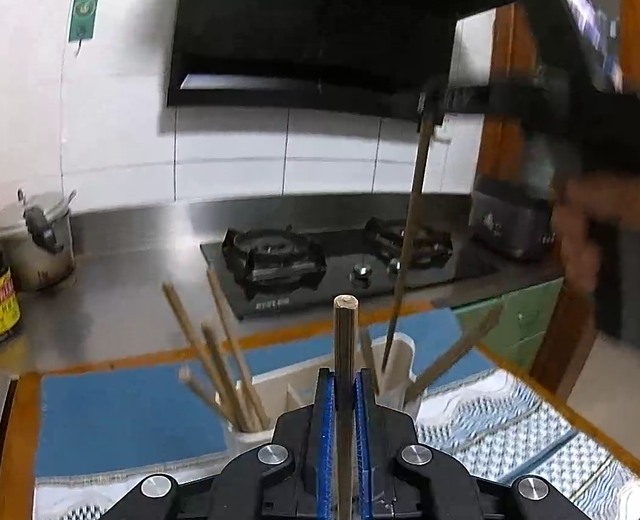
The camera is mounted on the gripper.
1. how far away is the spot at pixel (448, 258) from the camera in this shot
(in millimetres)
1066 millimetres.
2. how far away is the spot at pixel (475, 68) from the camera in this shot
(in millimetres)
1279 millimetres.
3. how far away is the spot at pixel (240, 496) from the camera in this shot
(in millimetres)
64 millimetres.
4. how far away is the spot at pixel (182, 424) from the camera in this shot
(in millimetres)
401 millimetres.
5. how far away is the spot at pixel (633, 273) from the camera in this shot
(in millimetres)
135 millimetres.
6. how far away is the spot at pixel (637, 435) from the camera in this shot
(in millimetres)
1249 millimetres.
